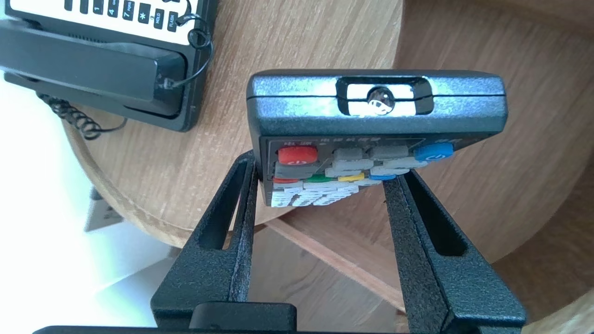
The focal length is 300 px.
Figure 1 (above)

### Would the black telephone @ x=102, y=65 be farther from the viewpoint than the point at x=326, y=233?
No.

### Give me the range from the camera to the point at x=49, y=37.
Roughly 0.232 meters.

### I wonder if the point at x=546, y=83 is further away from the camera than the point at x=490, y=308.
Yes.

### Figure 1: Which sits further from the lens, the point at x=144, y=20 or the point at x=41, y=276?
The point at x=41, y=276.

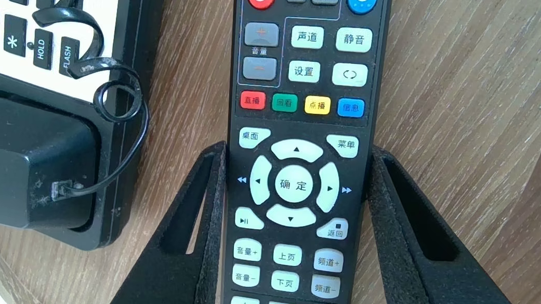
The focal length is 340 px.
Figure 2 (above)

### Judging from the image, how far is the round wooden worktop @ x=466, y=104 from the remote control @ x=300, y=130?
Roughly 0.067 meters.

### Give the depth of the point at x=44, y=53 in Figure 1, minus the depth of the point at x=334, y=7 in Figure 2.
0.129 meters.

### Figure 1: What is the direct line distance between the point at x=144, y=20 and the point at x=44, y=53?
Roughly 0.081 meters.

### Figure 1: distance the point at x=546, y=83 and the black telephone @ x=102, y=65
Roughly 0.360 meters.

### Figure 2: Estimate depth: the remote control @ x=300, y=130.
Roughly 0.117 meters.

